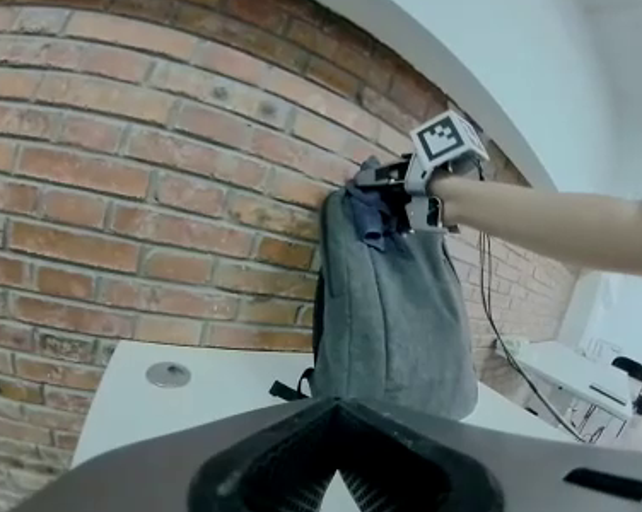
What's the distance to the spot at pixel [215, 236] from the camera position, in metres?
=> 0.414
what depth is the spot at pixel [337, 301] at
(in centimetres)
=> 32.0
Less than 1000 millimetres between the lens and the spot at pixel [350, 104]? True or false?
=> True.
